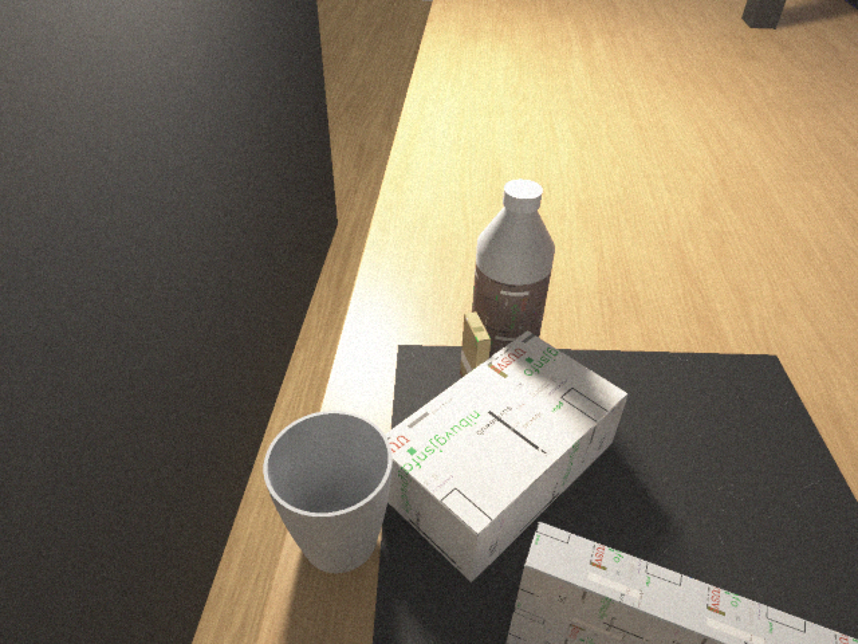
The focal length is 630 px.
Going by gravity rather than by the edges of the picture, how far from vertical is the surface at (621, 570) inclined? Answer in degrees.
90
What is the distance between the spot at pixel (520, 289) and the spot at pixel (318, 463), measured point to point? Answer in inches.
8
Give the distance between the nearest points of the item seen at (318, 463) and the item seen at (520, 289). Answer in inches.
7
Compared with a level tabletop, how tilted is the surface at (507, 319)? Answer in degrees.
90
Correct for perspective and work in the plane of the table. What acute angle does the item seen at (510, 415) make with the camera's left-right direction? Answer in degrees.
44
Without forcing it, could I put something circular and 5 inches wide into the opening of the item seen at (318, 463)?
no
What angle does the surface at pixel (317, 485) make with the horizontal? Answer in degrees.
80
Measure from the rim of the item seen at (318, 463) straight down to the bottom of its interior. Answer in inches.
4
